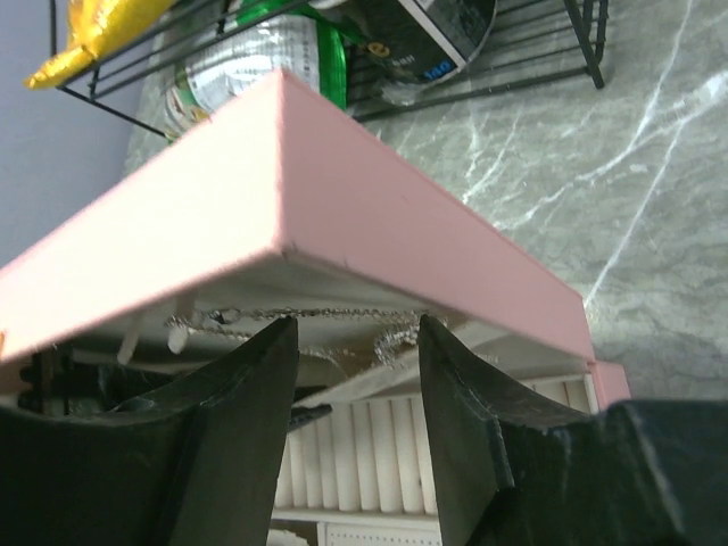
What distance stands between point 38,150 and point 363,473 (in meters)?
0.679

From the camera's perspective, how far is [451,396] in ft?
0.281

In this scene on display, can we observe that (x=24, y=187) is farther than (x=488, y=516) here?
Yes

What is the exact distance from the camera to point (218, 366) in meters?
0.099

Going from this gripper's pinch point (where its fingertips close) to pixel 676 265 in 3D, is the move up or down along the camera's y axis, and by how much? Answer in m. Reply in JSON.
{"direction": "up", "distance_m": 0.021}

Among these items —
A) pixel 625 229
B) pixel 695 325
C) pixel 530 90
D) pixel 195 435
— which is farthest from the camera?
pixel 530 90

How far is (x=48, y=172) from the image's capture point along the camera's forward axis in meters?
0.649

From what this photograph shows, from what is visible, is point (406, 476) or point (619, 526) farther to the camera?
point (406, 476)

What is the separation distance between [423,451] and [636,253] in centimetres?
16.1

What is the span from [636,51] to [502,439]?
30.5cm

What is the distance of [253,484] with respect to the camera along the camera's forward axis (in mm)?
95

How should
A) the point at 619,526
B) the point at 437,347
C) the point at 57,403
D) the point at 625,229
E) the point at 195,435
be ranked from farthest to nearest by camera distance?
the point at 625,229 > the point at 57,403 > the point at 437,347 > the point at 195,435 > the point at 619,526

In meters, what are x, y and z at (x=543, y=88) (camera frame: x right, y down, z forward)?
(0.116, -0.124, 0.302)

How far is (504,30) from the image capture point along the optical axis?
0.323m

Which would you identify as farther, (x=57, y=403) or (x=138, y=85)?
(x=138, y=85)

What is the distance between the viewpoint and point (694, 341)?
8.95 inches

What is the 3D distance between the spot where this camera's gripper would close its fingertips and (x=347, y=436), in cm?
13.7

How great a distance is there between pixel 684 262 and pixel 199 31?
0.369 metres

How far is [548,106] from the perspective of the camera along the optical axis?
11.72 inches

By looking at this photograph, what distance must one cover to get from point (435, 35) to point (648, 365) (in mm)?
238

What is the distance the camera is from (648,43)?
0.267m

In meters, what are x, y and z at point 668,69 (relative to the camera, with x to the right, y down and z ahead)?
(0.173, -0.117, 0.258)

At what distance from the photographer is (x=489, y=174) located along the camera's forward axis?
314 mm

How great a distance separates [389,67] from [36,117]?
1.930ft

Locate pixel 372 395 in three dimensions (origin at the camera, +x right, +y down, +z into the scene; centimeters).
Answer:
(0.0, 6.9, 24.6)

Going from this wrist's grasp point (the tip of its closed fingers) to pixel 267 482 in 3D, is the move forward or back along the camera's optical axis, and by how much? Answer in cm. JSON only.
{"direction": "back", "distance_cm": 4.2}

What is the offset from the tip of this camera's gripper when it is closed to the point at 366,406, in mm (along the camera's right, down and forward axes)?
(2, 60, 108)
